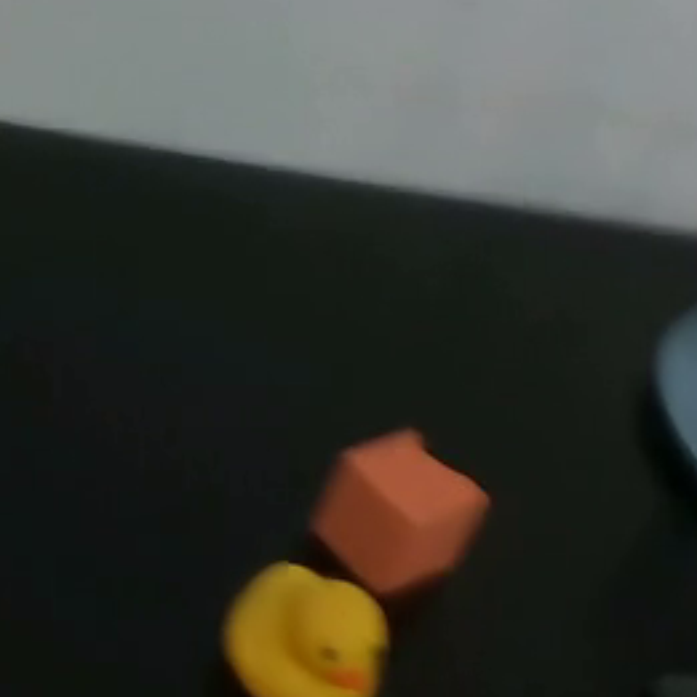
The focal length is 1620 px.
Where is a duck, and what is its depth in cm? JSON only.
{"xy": [303, 631], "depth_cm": 51.4}
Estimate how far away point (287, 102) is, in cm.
79.8
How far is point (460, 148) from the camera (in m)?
0.821
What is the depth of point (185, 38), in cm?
77.4
